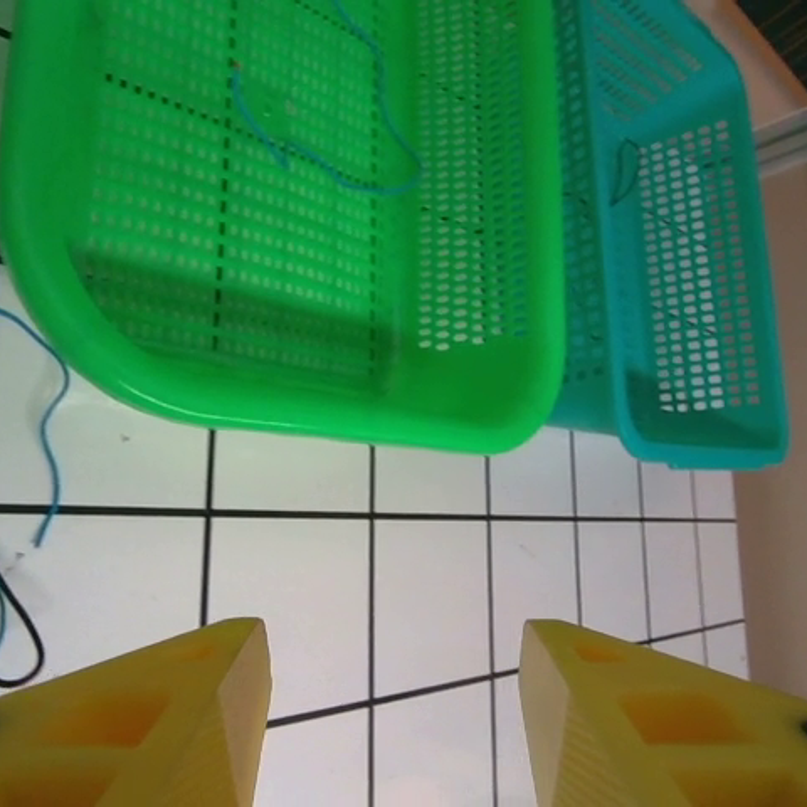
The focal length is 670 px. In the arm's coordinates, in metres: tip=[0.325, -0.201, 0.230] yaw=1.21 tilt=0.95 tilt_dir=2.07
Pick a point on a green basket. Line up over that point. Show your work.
Green basket: at (214, 281)
Spot straight below the gripper: (6, 584)
Error right in the image ≈ 0.076 m
Error up in the image ≈ 0.143 m
Image right, in the arm's axes = (cos(yaw), sin(yaw)) = (cos(1.21), sin(1.21)) = (0.353, 0.936)
Image up, in the arm's axes = (-sin(yaw), cos(yaw)) = (-0.936, 0.353)
Move = error right × image right + error up × image up = 0.076 × (0.353, 0.936) + 0.143 × (-0.936, 0.353) = (-0.107, 0.122) m
New position = tip + move = (0.325, -0.201) + (-0.107, 0.122) = (0.218, -0.079) m
Distance to move = √((-0.107)² + 0.122²) = 0.162 m
Lined up before moving (within 0.02 m)? 0.162 ≥ 0.02, so no
